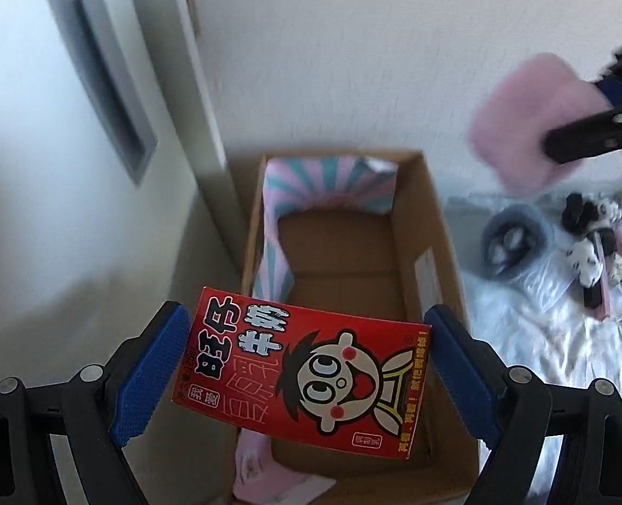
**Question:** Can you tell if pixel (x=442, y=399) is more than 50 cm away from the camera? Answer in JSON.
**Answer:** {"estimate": false}

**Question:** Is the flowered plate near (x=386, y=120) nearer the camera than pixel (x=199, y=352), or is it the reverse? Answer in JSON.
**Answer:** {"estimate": null}

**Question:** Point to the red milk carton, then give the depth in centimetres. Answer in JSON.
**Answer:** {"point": [302, 373], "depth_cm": 9.7}

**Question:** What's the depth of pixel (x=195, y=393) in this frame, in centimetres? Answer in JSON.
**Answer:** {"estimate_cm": 10.0}

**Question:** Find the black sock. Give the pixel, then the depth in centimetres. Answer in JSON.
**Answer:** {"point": null, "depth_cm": null}

